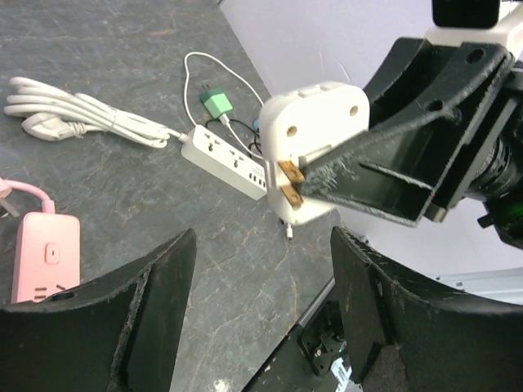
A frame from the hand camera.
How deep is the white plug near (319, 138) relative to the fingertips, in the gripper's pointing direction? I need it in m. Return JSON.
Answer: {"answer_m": 0.033}
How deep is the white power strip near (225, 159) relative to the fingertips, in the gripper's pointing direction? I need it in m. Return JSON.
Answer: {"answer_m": 0.275}
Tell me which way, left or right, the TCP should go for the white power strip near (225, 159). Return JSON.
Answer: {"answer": "left"}
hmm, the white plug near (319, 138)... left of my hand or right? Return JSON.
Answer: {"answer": "right"}
